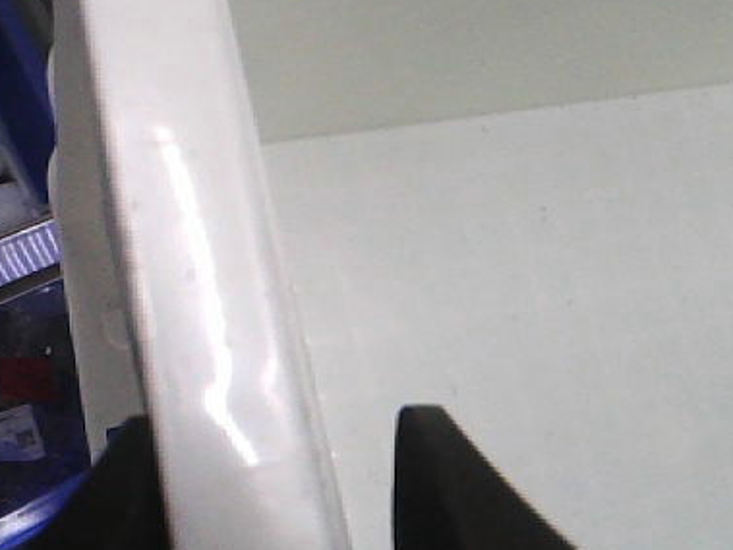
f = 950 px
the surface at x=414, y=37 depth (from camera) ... 11.8in
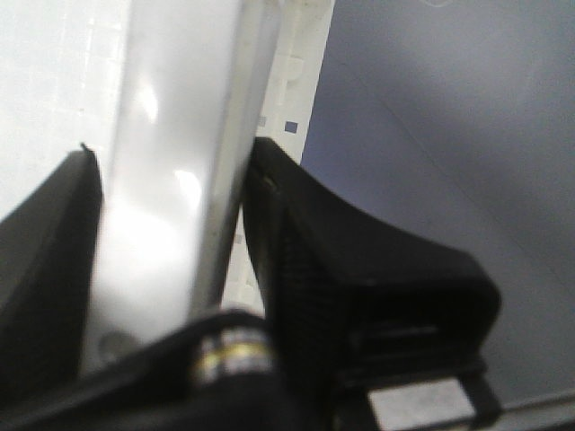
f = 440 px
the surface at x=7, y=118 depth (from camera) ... 11.3in
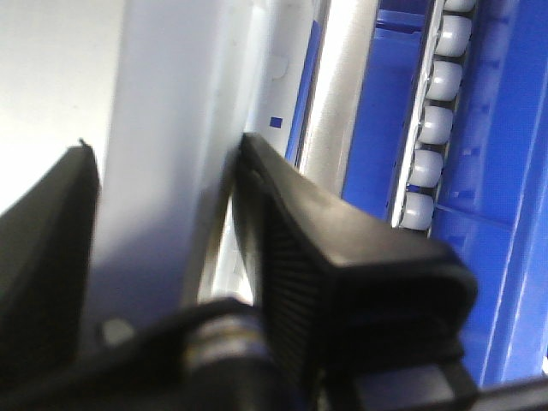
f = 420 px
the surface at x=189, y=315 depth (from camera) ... 2.4in
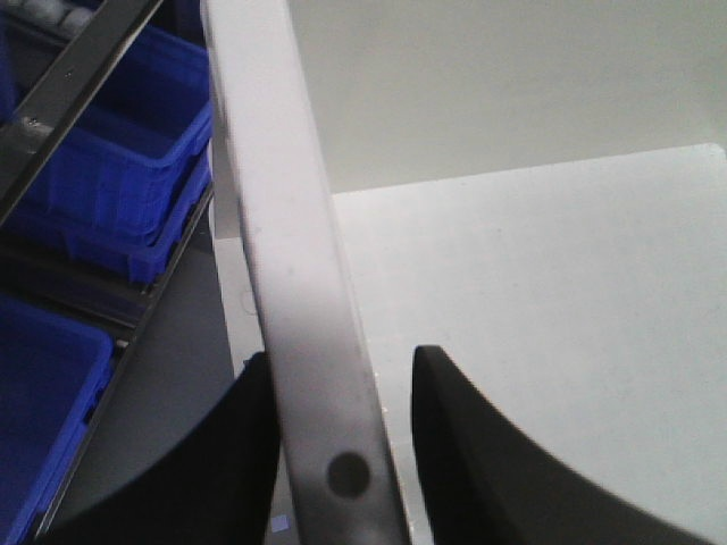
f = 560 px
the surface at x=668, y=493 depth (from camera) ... 12.4in
